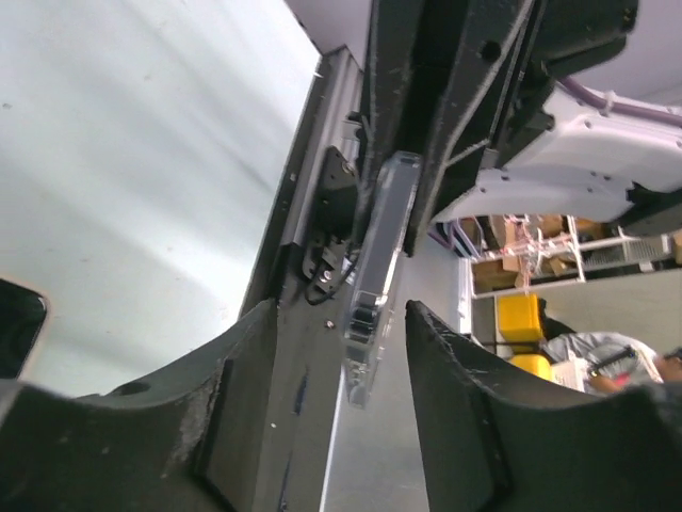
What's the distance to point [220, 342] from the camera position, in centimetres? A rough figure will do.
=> Point [220, 342] sits about 10 cm away.
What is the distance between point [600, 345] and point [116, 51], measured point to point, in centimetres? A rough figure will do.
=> Straight line: 303 cm.
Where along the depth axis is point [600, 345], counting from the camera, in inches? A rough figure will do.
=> Maybe 104 in.
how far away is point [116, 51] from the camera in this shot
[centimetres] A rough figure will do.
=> Roughly 32 cm.
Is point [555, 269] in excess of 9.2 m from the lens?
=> No.
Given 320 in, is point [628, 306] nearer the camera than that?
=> Yes.
